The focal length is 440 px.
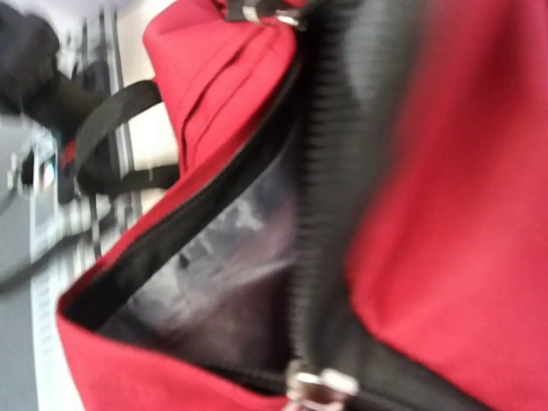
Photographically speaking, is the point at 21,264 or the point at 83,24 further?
the point at 83,24

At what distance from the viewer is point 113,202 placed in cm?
35.2

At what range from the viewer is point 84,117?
391 millimetres

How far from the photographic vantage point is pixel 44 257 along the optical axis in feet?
1.19

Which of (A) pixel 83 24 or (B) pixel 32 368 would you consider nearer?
(B) pixel 32 368

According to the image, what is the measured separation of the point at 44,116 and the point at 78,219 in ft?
0.33

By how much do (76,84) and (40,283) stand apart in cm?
18.8

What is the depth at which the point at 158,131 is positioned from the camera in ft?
1.20

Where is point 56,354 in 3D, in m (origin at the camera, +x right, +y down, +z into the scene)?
(-0.167, 0.116, 0.311)

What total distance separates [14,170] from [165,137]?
22.3cm

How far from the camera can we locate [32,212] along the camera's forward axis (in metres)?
0.40

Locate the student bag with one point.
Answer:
[445,172]

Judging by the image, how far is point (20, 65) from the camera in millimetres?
311

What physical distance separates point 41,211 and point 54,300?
0.10 metres

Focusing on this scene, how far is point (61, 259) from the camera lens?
0.35 m

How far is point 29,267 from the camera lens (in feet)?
1.21

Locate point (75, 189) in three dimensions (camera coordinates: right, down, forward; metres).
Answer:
(-0.180, -0.015, 0.384)

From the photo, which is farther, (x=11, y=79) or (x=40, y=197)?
(x=40, y=197)
